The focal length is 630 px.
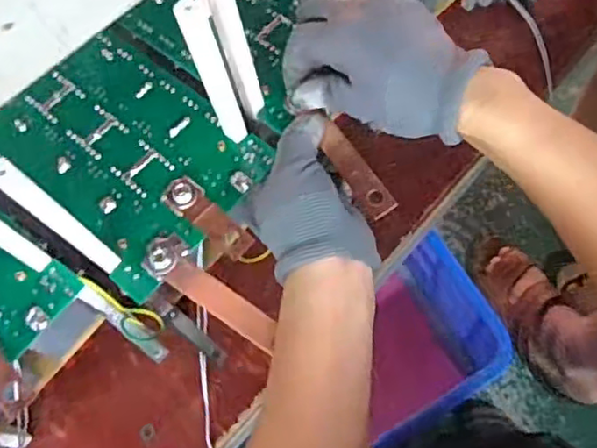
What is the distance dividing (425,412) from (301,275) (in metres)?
0.633

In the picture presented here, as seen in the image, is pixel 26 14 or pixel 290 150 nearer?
pixel 26 14

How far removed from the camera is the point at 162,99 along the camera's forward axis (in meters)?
0.451

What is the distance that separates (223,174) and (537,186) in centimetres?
20.1

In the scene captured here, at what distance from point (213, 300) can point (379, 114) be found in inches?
6.08

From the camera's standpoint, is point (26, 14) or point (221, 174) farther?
point (221, 174)

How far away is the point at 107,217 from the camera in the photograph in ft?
1.382

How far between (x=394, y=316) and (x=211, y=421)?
20.22 inches

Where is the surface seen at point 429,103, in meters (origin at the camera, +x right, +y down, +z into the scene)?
(0.075, -0.069, 0.350)

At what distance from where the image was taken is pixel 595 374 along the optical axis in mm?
801

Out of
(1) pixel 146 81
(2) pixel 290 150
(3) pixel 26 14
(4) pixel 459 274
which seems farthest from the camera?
(4) pixel 459 274

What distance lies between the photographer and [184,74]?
458mm

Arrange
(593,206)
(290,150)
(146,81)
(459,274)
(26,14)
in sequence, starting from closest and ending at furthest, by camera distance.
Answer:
(26,14)
(593,206)
(290,150)
(146,81)
(459,274)

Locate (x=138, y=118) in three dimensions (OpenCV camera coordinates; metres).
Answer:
(-0.111, -0.075, 0.448)

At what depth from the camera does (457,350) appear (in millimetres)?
911

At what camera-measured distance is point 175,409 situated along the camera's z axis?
1.754 feet

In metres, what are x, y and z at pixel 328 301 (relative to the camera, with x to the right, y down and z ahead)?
(0.018, 0.045, 0.372)

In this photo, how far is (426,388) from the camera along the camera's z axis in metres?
0.964

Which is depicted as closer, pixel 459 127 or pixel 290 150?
pixel 459 127

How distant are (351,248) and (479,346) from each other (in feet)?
1.624

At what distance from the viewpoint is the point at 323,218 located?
0.392 m

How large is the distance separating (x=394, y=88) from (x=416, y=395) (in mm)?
708

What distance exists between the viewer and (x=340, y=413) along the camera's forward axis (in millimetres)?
365
